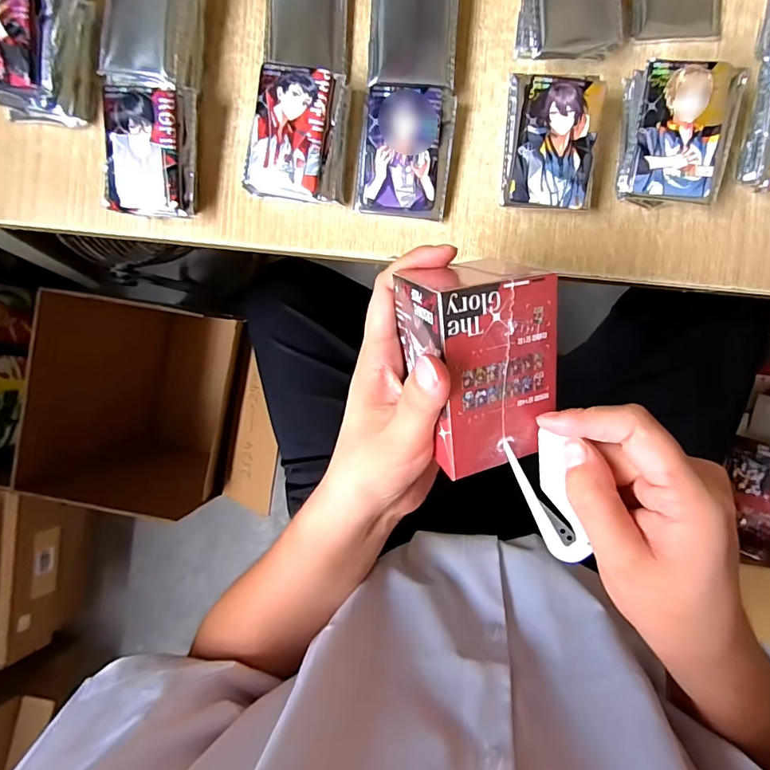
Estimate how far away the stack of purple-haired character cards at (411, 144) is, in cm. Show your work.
Edge pixels: (413, 86), (398, 216)
Physical span ~ 9.7 cm
Span in the image = sqrt((413 - 398)**2 + (216 - 86)**2) = 131 px
Focal length ~ 460 px
Distance = focal length * physical span / span in the image = 460 * 9.7 / 131 = 34.1 cm
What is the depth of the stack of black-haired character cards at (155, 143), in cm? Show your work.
Edge pixels: (150, 88), (150, 217)
Physical span ~ 9.5 cm
Span in the image = 217 - 88 = 129 px
Distance = focal length * physical span / span in the image = 460 * 9.5 / 129 = 33.9 cm
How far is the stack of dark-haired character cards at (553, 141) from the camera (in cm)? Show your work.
Edge pixels: (553, 75), (553, 208)
Physical span ~ 9.6 cm
Span in the image = 208 - 75 = 133 px
Distance = focal length * physical span / span in the image = 460 * 9.6 / 133 = 33.2 cm
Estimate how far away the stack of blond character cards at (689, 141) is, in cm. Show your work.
Edge pixels: (681, 60), (681, 202)
Physical span ~ 10.0 cm
Span in the image = 202 - 60 = 142 px
Distance = focal length * physical span / span in the image = 460 * 10.0 / 142 = 32.4 cm
